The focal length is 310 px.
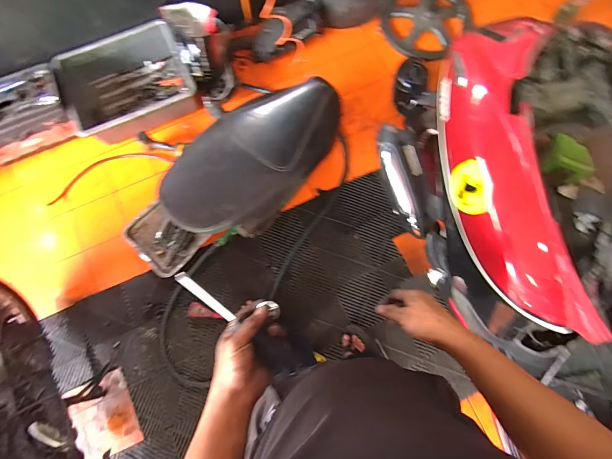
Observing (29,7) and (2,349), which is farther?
(29,7)

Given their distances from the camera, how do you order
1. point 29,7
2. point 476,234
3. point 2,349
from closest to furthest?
point 476,234, point 2,349, point 29,7

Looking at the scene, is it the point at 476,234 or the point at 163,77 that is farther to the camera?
the point at 163,77

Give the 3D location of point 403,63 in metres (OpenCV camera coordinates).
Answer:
(0.476, -0.812, 1.519)

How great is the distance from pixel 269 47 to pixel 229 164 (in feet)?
2.805

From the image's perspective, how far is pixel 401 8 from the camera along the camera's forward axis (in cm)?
158.5

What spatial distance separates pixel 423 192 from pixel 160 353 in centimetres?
119.4

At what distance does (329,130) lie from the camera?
1.164m

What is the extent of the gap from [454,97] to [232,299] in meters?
1.094

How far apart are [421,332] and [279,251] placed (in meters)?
0.932

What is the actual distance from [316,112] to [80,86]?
3.563 ft

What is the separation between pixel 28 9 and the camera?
125.7cm

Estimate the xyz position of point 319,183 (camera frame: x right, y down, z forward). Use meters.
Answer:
(0.059, -0.207, 1.398)

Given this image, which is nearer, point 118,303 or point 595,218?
point 595,218

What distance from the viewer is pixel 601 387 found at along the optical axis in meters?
0.955

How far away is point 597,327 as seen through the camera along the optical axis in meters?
0.611

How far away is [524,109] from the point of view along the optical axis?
612 millimetres

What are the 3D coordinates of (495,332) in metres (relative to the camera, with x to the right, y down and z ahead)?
(0.554, 0.301, 0.910)

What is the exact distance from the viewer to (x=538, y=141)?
138.9 centimetres

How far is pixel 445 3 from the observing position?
1619mm

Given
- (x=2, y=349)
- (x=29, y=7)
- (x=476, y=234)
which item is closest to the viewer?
(x=476, y=234)

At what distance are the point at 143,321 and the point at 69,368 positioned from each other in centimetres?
32.6

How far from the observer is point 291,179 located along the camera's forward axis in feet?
3.556
